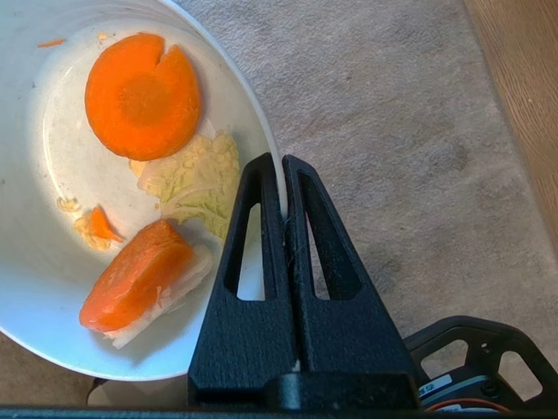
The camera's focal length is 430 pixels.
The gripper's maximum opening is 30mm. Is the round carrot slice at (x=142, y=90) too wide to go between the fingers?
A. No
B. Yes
B
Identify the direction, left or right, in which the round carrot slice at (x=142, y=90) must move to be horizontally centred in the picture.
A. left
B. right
B
